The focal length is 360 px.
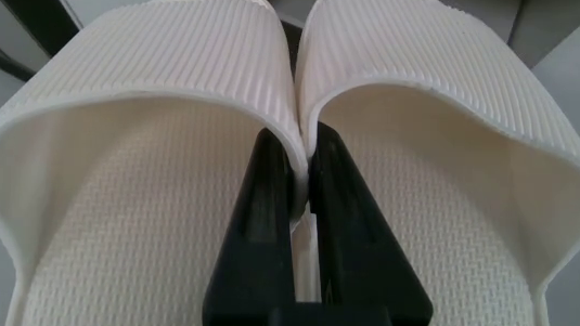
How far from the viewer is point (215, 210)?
0.16 m

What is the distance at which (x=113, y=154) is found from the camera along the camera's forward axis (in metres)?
0.16

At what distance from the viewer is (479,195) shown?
165 mm

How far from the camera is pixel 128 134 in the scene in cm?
16.5

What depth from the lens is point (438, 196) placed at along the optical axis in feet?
0.55

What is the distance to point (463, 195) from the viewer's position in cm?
16.6

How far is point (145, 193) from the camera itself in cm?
15.8

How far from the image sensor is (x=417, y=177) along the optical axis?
0.552ft

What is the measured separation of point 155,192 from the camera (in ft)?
0.52
